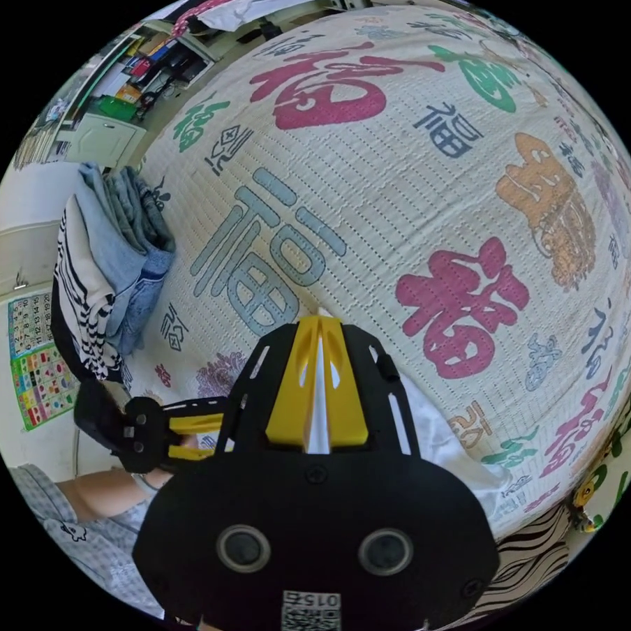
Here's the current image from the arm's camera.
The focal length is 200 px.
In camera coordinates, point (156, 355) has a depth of 260 mm.
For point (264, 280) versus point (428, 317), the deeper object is point (264, 280).
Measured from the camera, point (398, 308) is 150 mm away.
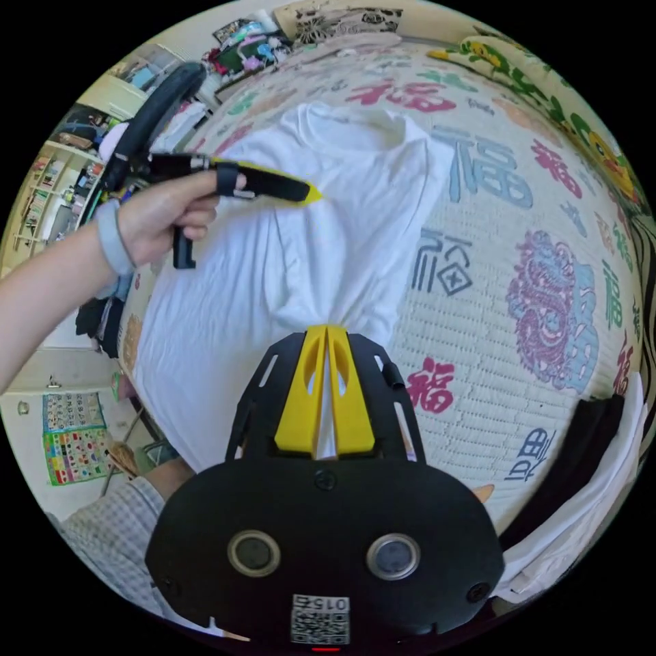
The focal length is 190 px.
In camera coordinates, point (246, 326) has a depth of 191 mm.
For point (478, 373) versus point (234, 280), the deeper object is point (234, 280).
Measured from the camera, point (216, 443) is 203 mm away.
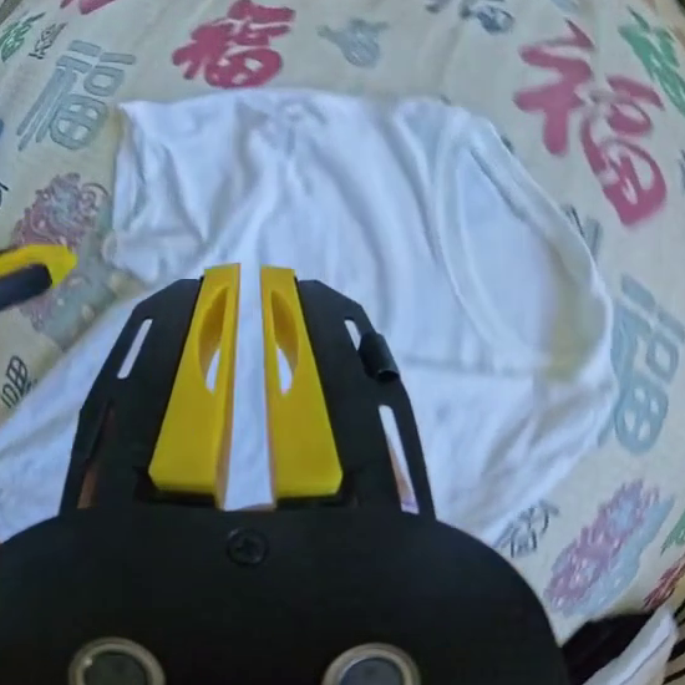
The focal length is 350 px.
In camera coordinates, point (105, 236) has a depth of 245 mm.
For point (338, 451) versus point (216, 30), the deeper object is point (216, 30).
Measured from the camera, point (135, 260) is 247 mm away.
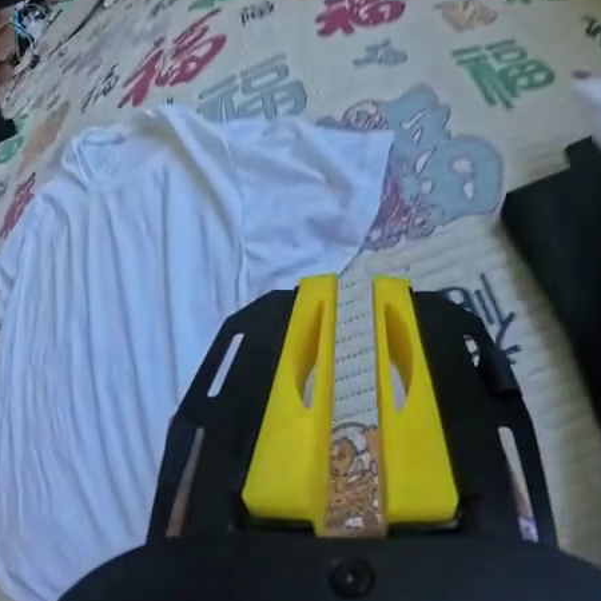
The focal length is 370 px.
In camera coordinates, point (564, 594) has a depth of 36 mm.
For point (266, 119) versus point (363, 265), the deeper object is point (266, 119).
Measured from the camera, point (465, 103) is 282 mm away.
